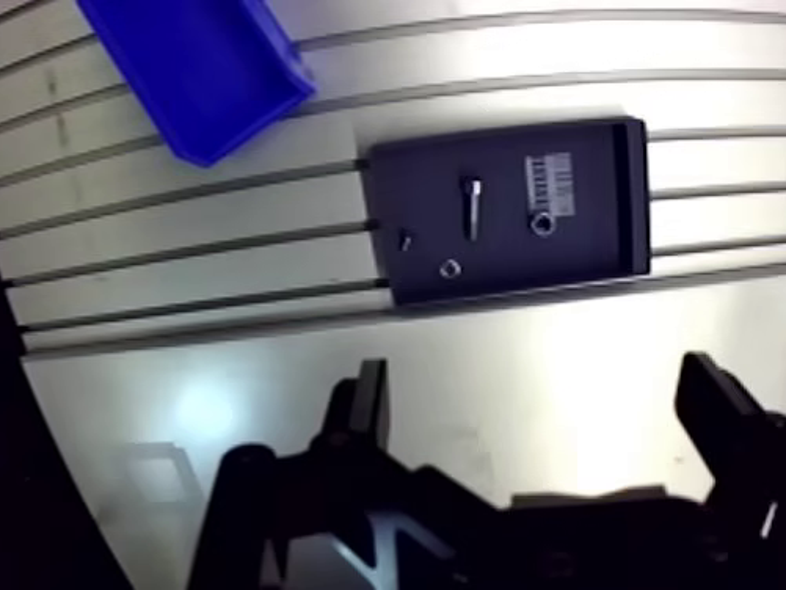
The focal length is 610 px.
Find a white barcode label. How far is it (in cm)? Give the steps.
Position in the image: (551, 178)
Opposite edges: (548, 156), (552, 214)
Size in pixels = √((552 − 548)² + (214 − 156)²) = 58 px
Actual size ≈ 4.6 cm
Depth = focal length × actual size ÷ size in pixels = 610 × 4.6 ÷ 58 = 48.4 cm
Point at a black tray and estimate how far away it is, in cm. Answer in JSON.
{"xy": [634, 189], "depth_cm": 43.9}
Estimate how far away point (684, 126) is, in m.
0.446
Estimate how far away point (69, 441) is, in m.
0.549
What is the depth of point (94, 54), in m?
0.417
